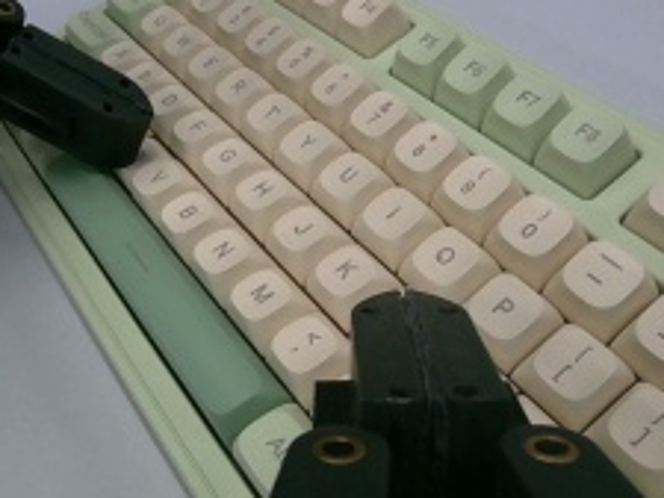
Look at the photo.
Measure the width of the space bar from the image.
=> 1.6cm
